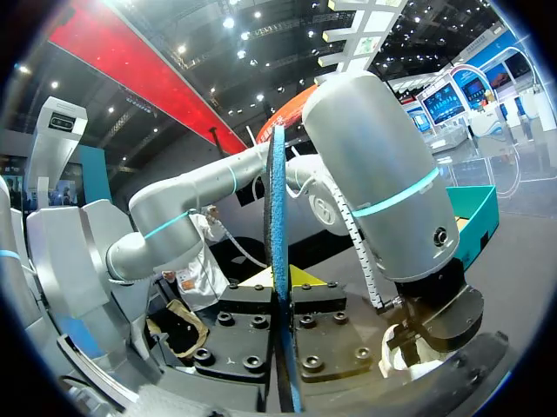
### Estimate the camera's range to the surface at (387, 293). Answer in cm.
44.7

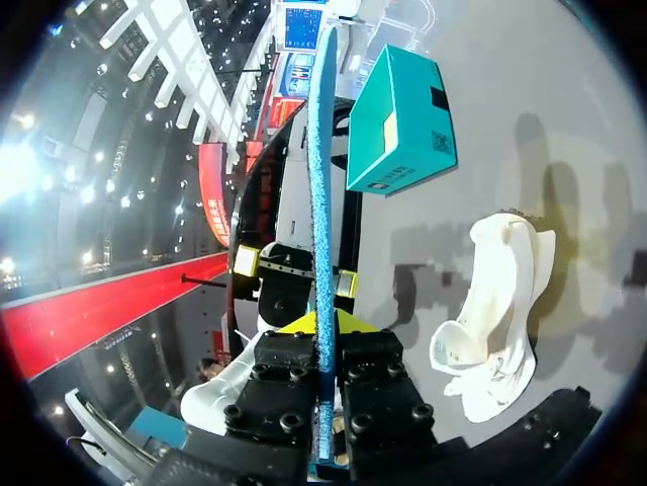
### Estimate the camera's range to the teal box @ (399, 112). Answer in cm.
33.1

